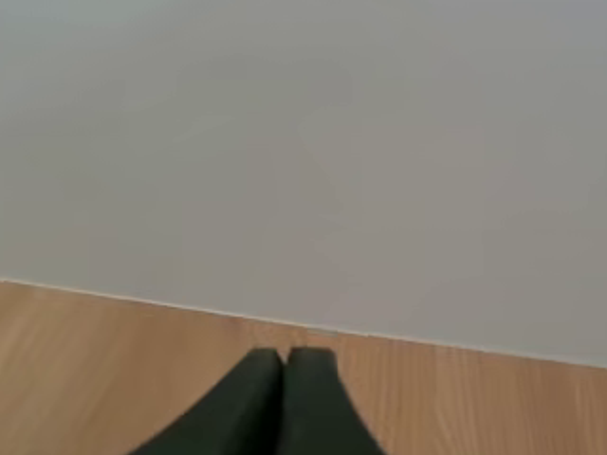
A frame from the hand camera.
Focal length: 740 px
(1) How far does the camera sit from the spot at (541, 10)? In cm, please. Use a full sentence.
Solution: Along the camera's viewing axis, the spot at (541, 10) is 36.2 centimeters out.
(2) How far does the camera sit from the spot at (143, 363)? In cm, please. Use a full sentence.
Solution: Along the camera's viewing axis, the spot at (143, 363) is 44.6 centimeters out.
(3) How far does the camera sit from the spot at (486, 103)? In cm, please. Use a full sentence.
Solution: Along the camera's viewing axis, the spot at (486, 103) is 39.2 centimeters out.
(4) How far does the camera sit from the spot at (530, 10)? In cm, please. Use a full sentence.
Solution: Along the camera's viewing axis, the spot at (530, 10) is 36.3 centimeters out.
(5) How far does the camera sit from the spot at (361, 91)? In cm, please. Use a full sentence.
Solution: Along the camera's viewing axis, the spot at (361, 91) is 40.1 centimeters out.
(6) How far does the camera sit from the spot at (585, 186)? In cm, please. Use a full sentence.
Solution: Along the camera's viewing axis, the spot at (585, 186) is 40.4 centimeters out.
